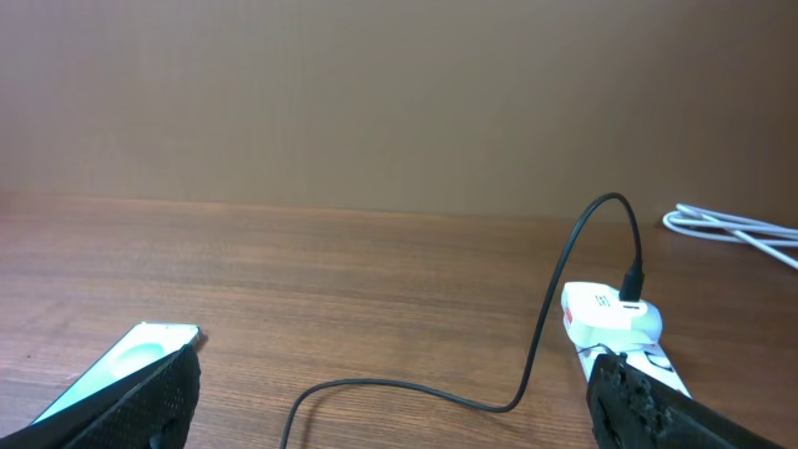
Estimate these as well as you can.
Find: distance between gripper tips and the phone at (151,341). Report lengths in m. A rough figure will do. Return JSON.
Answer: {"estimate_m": 0.36}
